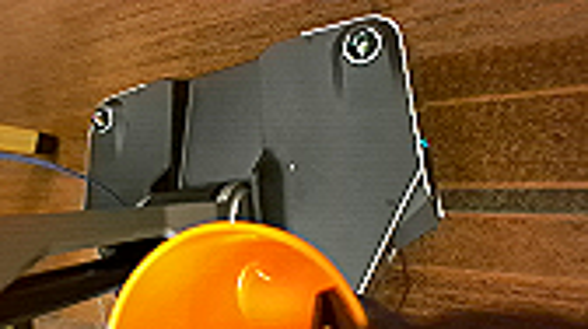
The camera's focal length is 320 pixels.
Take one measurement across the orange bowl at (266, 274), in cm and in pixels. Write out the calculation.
True size ≈ 8.3 cm
Endpoints: (131, 274), (341, 274)
Size in pixels = 341 - 131 = 210 px
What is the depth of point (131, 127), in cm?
63.6
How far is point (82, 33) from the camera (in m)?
0.95
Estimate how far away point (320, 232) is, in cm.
43.6
